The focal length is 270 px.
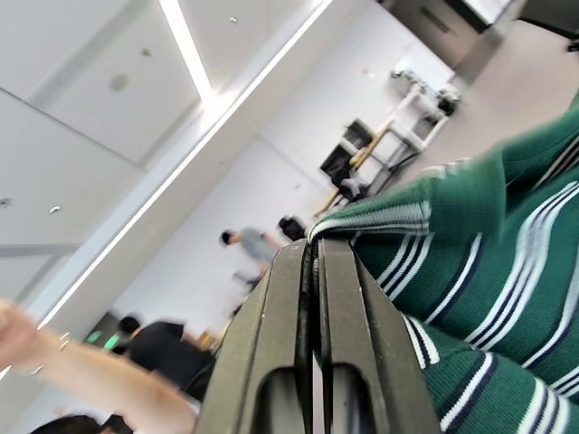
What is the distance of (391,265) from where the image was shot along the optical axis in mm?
96

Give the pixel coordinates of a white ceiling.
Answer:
[80, 54]

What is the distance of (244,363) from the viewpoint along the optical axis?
5.5cm

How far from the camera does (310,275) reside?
3.02 inches

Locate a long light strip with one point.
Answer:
(185,41)

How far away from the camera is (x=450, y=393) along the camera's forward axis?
0.078m

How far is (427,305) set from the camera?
3.85 inches

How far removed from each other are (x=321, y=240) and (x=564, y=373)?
0.355 ft

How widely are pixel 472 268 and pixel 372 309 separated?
2.18 inches

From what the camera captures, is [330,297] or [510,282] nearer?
[330,297]

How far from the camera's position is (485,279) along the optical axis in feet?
0.321

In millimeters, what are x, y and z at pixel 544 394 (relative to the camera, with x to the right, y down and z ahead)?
(76, 51, 84)

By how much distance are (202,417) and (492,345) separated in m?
0.105

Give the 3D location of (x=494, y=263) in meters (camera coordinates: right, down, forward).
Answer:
(0.072, 0.012, 0.102)

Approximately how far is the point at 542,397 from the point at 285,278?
0.088 m

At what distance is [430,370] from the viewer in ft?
0.257

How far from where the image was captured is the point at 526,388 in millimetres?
82

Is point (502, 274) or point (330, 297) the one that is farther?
point (502, 274)

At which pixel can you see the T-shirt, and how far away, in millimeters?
[488, 272], 99 millimeters
